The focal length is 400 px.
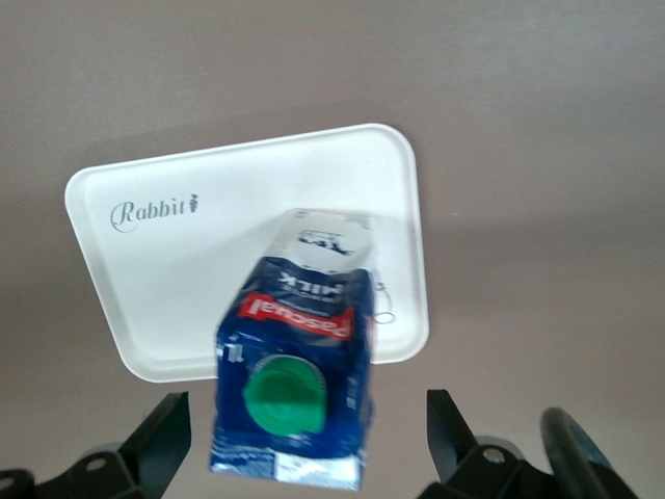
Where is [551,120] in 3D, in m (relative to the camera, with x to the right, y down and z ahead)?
(0.171, -0.103, 0.315)

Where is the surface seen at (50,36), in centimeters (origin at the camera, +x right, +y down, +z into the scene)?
(-22.7, -17.1, 31.8)

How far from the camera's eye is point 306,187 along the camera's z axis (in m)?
0.339

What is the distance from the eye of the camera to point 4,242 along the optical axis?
0.377 meters

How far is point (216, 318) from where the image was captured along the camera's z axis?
15.16 inches

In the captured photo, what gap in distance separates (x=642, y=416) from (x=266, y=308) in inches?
16.52

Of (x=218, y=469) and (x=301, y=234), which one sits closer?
(x=218, y=469)

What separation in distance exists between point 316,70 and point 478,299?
0.797ft

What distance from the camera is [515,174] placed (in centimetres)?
33.0

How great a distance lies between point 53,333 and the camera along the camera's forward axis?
0.406 meters

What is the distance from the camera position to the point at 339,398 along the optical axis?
0.171 meters

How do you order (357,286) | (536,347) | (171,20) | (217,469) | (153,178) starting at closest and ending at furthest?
(217,469), (357,286), (171,20), (153,178), (536,347)

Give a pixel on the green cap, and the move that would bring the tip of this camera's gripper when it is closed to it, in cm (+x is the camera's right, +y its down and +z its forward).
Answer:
(290,396), offset (-0.7, -0.1, -0.1)

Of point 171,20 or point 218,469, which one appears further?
point 171,20

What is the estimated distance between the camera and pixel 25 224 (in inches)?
14.56

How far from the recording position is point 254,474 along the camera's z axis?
0.176 m

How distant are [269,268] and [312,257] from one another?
1.17 inches

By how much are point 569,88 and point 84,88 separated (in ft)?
1.274
